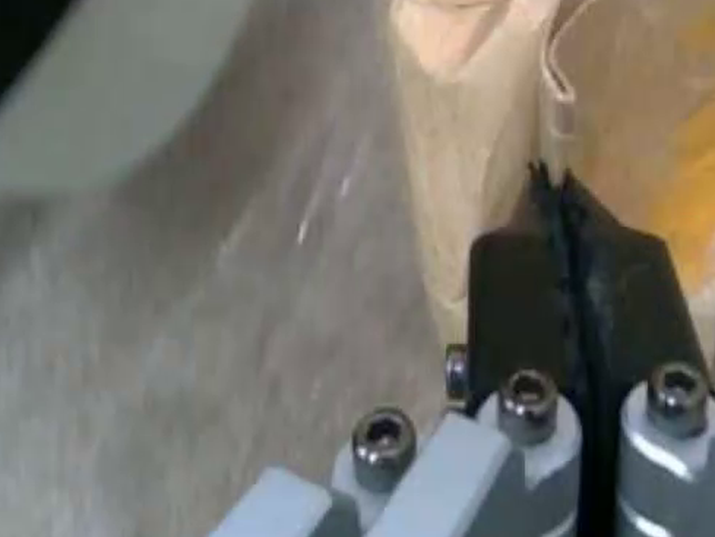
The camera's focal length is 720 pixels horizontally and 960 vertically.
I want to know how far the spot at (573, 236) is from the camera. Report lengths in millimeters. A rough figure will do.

121 mm

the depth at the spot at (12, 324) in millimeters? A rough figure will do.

397 mm

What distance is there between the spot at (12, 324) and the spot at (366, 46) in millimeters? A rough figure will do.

210 mm

